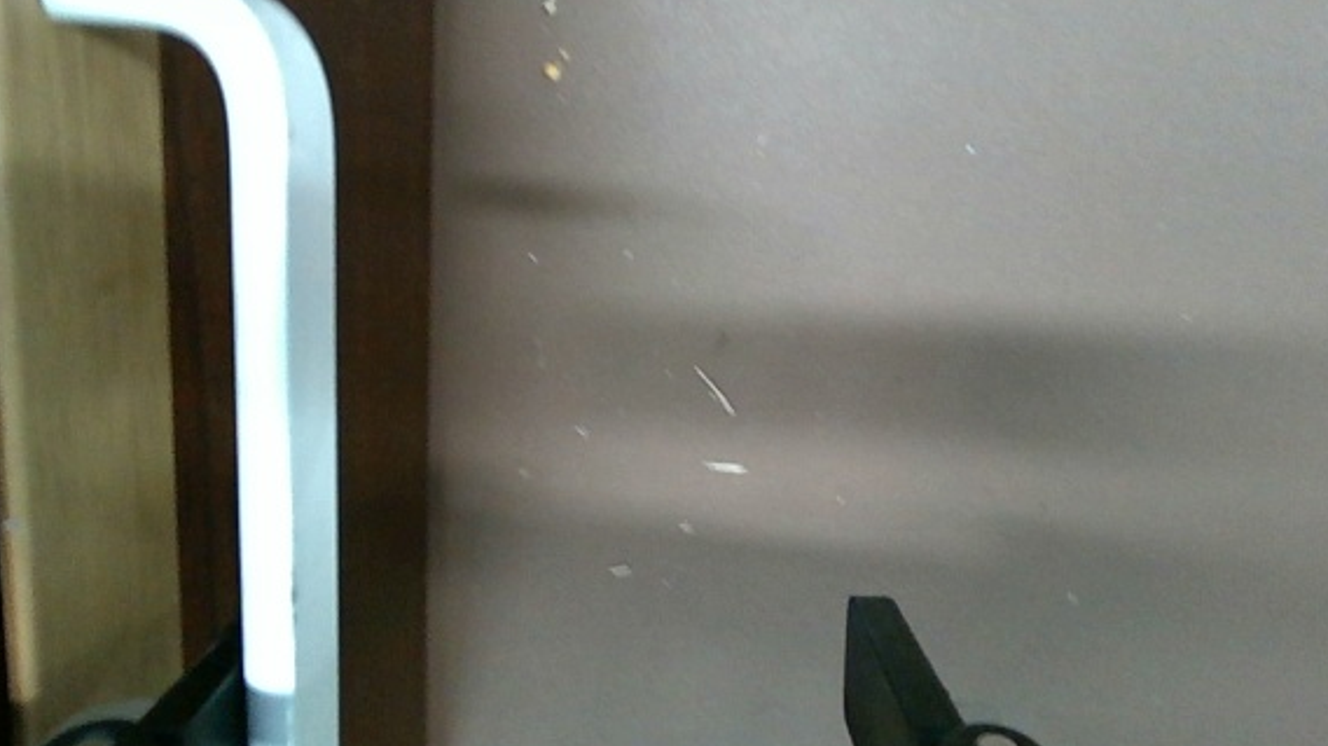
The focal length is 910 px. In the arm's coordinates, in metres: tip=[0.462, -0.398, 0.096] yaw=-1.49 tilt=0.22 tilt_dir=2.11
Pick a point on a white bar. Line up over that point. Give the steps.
White bar: pixel (284, 358)
Going straight down, the gripper lands at: (672, 425)
Error right in the image ~ -0.025 m
Error up in the image ~ 0.060 m
Image right, in the arm's axes = (cos(yaw), sin(yaw)) = (cos(-1.49), sin(-1.49)) = (0.081, -0.997)
Image up, in the arm's axes = (-sin(yaw), cos(yaw)) = (0.997, 0.081)
Move = error right * image right + error up * image up = -0.025 * (0.081, -0.997) + 0.060 * (0.997, 0.081) = (0.058, 0.030) m
Target = tip + move = (0.462, -0.398) + (0.058, 0.030) = (0.520, -0.368) m
Length of the move = sqrt(0.058**2 + 0.030**2) = 0.065 m
Lined up before moving (within 0.02 m)? 0.065 >= 0.02, so no
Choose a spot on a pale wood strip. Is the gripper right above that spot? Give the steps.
Pale wood strip: pixel (57, 293)
Going straight down, the gripper lands at: (672, 425)
Error right in the image ~ -0.060 m
Error up in the image ~ 0.068 m
Image right, in the arm's axes = (cos(yaw), sin(yaw)) = (cos(-1.49), sin(-1.49)) = (0.081, -0.997)
Image up, in the arm's axes = (-sin(yaw), cos(yaw)) = (0.997, 0.081)
Move = error right * image right + error up * image up = -0.060 * (0.081, -0.997) + 0.068 * (0.997, 0.081) = (0.063, 0.065) m
Target = tip + move = (0.462, -0.398) + (0.063, 0.065) = (0.525, -0.333) m
Length of the move = sqrt(0.063**2 + 0.065**2) = 0.091 m
Lined up (within 0.02 m)? 0.091 >= 0.02, so no
